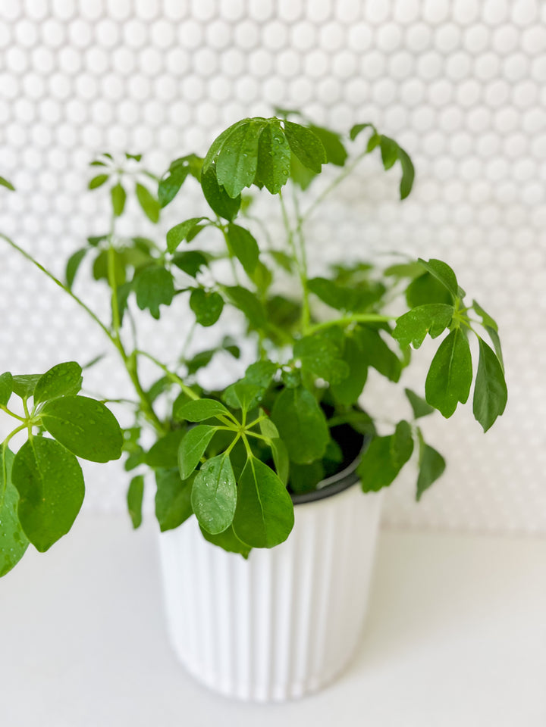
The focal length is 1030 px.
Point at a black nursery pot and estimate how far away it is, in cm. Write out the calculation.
Pixel: (346, 469)
Opposite edges: (299, 504), (361, 434)
Apparent size = √((361 − 299)² + (504 − 434)²) = 94 px
Physical size ≈ 6.3 cm
Distance from the camera = focal length × physical size / apparent size = 1030 × 6.3 / 94 = 69.0 cm
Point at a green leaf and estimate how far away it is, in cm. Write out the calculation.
Pixel: (46, 490)
Opposite edges: (48, 547), (52, 402)
Apparent size = √((52 − 48)² + (547 − 402)²) = 145 px
Physical size ≈ 7.0 cm
Distance from the camera = focal length × physical size / apparent size = 1030 × 7.0 / 145 = 49.7 cm
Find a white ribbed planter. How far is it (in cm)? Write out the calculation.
Pixel: (274, 600)
Opposite edges: (178, 655), (376, 537)
Apparent size = √((376 − 178)² + (655 − 537)²) = 230 px
Physical size ≈ 15.9 cm
Distance from the camera = focal length × physical size / apparent size = 1030 × 15.9 / 230 = 71.2 cm
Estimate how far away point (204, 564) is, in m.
0.686
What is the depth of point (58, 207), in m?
0.809
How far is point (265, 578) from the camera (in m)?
0.682
